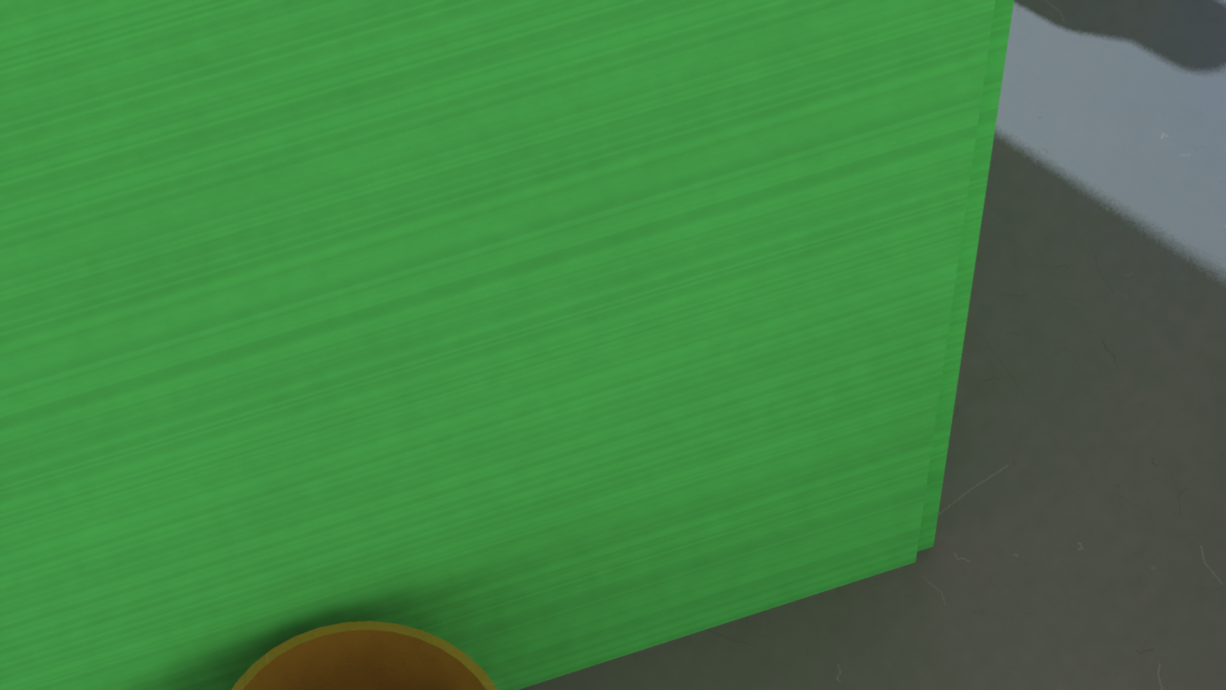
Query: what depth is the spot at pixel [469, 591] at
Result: 1.38 metres
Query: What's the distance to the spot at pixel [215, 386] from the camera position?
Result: 1.23 metres
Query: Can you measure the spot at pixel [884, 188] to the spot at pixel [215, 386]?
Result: 0.20 metres
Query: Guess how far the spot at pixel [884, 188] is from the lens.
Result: 1.28 metres
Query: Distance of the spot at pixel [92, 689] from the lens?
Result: 1.34 metres
